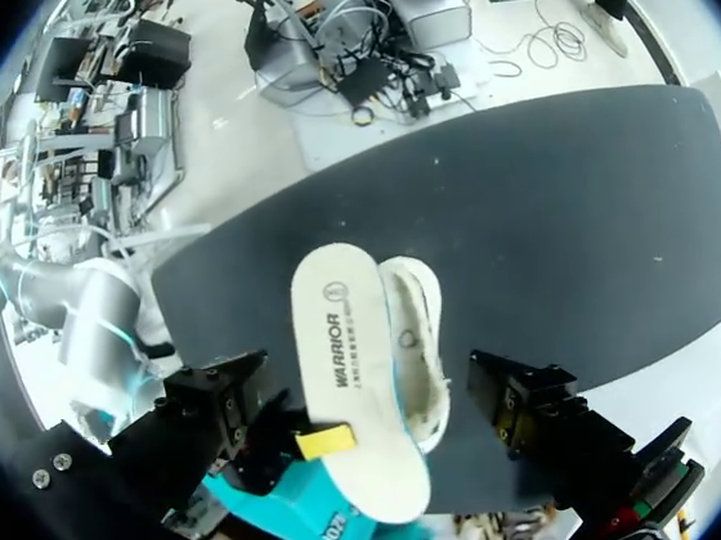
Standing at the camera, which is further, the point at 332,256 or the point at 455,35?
the point at 455,35

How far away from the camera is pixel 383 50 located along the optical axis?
2.491 feet

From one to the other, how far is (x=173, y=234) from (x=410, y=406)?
4.701ft

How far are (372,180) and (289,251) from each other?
142 mm

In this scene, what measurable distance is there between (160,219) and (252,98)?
1171 millimetres

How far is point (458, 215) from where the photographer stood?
26.1 centimetres

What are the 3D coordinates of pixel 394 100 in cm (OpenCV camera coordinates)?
(11.7, -59.6, 82.3)

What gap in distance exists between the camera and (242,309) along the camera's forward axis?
0.405 m

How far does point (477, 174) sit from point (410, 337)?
0.574 ft

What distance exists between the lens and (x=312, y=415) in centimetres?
18.1

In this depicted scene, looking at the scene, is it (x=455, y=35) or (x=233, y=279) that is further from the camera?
(x=455, y=35)

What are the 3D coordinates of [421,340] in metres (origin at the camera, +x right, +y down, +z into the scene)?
(0.056, 0.065, 0.241)

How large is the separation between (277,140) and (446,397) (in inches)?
48.23

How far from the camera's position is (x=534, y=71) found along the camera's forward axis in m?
0.693

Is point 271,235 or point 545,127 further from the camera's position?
point 271,235

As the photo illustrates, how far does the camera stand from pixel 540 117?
203 millimetres

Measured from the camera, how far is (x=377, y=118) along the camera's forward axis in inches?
34.21

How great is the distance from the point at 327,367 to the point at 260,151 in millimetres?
1246

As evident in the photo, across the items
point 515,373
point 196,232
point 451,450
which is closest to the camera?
point 515,373

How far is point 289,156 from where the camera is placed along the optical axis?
1.099m

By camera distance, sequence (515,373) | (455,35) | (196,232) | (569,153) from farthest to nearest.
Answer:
(196,232) → (455,35) → (569,153) → (515,373)

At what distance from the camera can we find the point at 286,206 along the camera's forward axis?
1.086 feet

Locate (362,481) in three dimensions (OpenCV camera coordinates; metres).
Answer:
(0.000, 0.175, 0.175)
